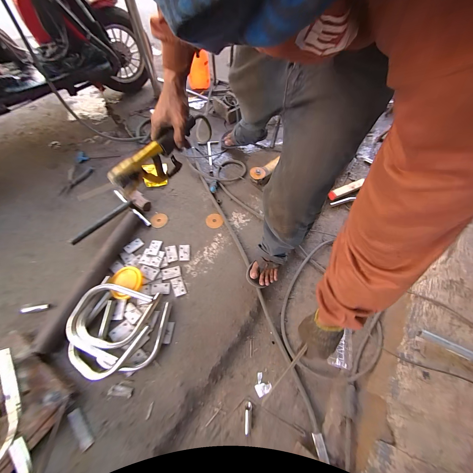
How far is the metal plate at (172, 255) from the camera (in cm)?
84.2
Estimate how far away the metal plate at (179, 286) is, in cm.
78.1
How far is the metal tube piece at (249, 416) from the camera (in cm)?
64.9
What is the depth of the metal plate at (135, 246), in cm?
85.2
